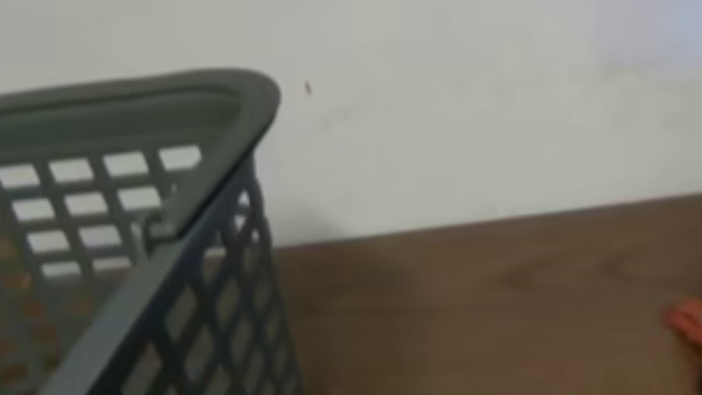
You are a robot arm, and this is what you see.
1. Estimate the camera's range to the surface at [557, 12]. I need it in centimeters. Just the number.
62.4
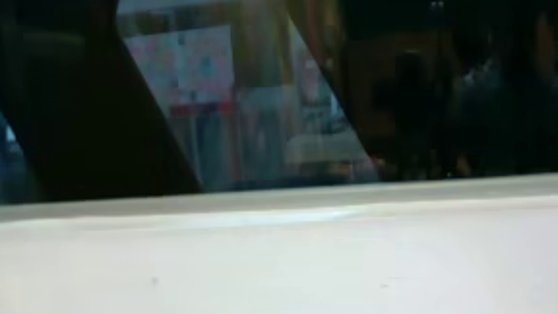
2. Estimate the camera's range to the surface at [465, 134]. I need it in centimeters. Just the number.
67.7
